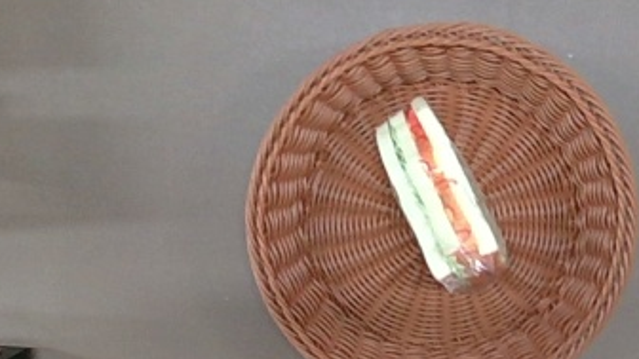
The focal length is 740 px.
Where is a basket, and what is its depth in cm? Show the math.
Location: (347, 285)
Endpoints: (248, 216), (636, 216)
Apparent size = 636 - 248 = 388 px
Real size ~ 28.9 cm
Depth = focal length * real size / apparent size = 740 * 28.9 / 388 = 55.1 cm
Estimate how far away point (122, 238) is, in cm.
61.4
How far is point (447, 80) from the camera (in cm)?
57.1
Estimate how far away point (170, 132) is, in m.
0.598
